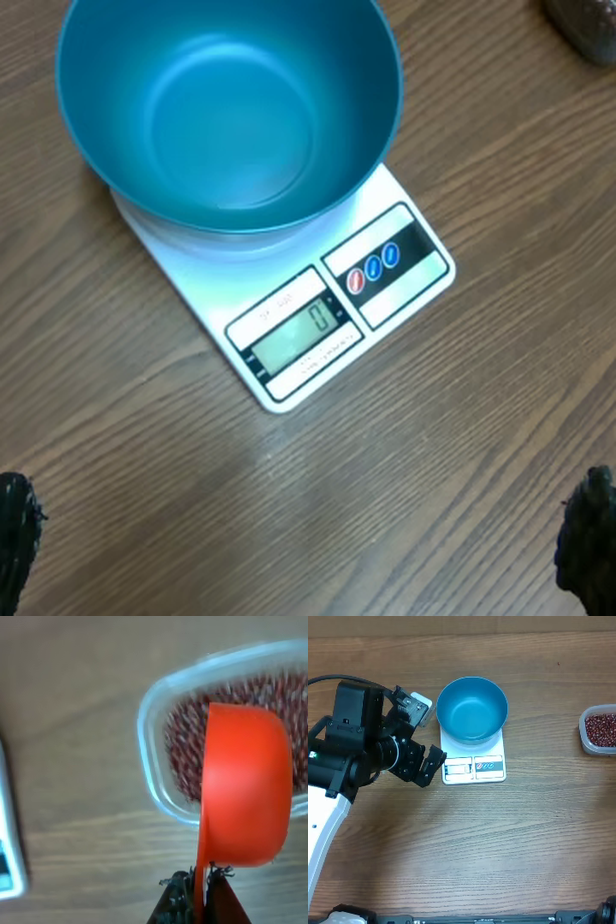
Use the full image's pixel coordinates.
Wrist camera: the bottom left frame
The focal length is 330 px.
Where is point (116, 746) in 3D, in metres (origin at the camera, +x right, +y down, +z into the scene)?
(-0.036, -0.024, 0.338)

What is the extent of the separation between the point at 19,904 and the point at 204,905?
352mm

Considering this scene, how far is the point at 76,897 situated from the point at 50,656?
0.833 feet

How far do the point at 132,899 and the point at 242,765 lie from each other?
0.901ft

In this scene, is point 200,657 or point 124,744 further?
point 124,744

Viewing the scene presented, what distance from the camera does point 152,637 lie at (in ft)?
1.074

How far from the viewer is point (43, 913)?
0.362 metres

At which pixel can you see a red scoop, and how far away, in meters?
(246, 786), 0.086 meters

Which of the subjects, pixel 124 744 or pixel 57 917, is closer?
pixel 124 744

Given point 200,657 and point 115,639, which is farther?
point 115,639

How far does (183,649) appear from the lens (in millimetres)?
315

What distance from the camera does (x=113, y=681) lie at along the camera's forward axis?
34.2cm

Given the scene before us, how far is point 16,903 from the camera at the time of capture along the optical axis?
1.231ft

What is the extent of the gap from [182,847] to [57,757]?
0.532ft

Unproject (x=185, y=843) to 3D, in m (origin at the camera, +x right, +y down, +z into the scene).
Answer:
(0.031, 0.069, 0.308)

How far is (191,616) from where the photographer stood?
1.026ft

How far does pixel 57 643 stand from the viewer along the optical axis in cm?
36.7

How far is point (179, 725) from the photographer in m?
0.263
